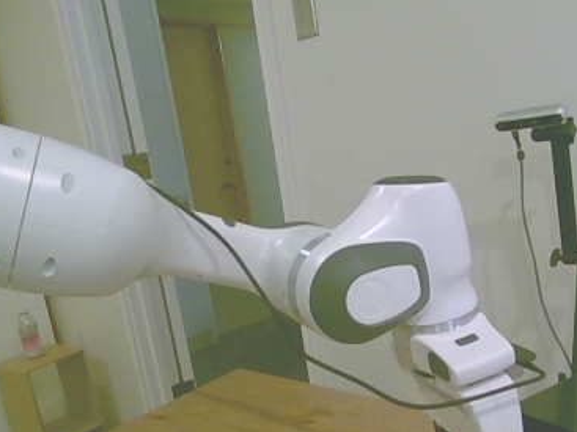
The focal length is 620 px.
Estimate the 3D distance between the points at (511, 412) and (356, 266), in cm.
19.0
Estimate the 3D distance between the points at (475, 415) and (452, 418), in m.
0.07
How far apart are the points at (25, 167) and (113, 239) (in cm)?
6.8
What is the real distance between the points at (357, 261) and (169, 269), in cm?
16.9
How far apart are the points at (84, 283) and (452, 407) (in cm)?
34.6
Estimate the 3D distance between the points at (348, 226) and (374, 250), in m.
0.04
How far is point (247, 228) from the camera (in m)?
0.59
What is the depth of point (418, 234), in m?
0.53
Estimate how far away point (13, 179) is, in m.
0.38
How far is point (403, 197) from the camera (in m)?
0.53
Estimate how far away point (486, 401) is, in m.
0.53
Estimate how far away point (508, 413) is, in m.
0.54
